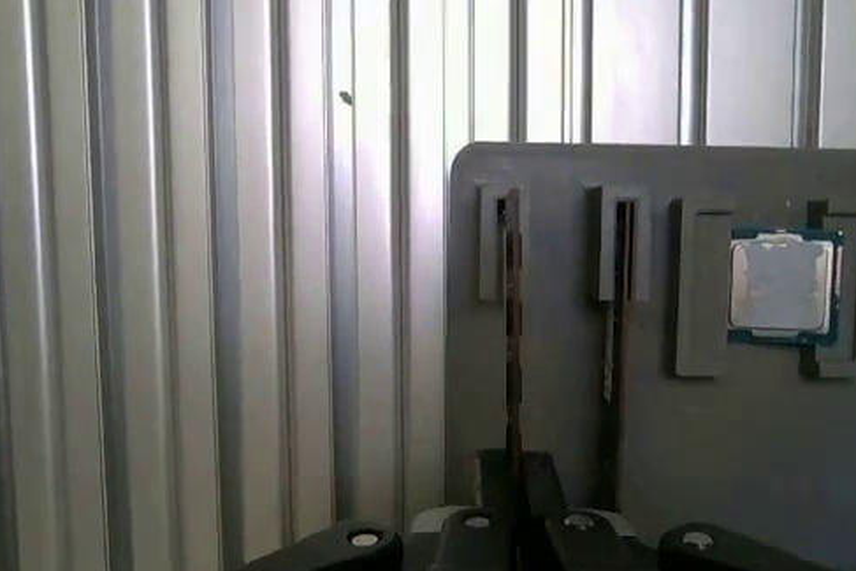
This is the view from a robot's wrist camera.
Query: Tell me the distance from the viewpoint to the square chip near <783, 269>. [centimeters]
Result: Approximately 22.0 cm.
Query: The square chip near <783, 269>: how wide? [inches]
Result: About 1.3 in across.
